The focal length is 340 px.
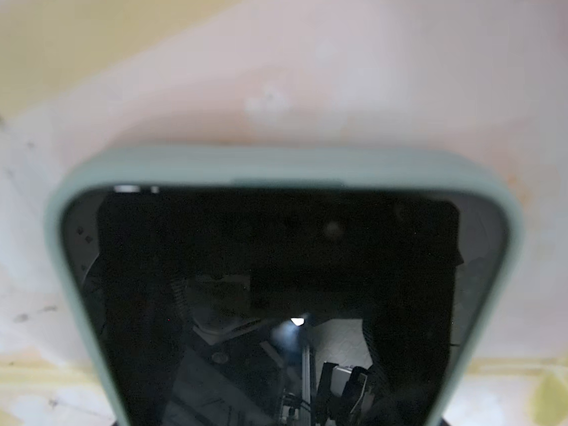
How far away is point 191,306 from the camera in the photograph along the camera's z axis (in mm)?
63

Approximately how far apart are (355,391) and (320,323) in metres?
0.020

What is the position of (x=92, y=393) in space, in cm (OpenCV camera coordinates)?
(-5.2, 4.6, 8.8)

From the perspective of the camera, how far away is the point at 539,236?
71mm

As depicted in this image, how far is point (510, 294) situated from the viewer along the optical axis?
0.258ft

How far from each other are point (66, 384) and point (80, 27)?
0.081m

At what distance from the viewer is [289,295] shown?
6.3 cm

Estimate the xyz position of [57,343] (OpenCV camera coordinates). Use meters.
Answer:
(-0.055, 0.030, 0.079)

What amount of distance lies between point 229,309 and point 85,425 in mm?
70

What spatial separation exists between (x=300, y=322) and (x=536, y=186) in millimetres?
52

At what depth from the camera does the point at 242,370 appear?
7.0cm

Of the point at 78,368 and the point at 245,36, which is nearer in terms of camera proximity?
the point at 245,36

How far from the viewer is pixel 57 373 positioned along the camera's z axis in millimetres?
84

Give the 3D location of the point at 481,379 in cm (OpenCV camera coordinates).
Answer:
(5.5, 4.4, 9.3)

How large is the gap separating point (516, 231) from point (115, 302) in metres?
0.080

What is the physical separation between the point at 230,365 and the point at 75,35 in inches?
2.38

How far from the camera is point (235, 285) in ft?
0.202

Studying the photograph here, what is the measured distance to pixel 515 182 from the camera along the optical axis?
0.214 ft

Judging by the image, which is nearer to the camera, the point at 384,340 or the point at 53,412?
the point at 384,340

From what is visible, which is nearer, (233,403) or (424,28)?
(424,28)

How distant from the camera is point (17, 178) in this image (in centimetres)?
6.0
